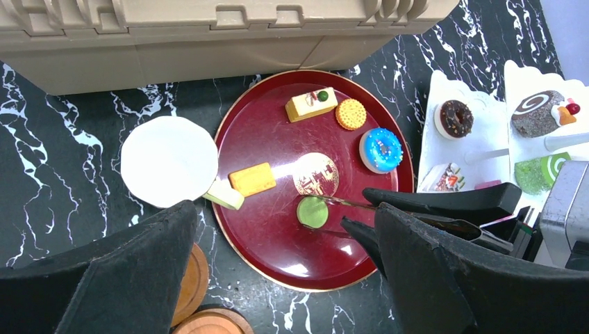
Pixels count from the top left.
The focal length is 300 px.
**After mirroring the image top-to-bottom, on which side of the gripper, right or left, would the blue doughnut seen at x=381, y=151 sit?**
right

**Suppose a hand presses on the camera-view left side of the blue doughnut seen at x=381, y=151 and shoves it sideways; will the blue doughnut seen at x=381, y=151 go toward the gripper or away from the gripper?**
away from the gripper

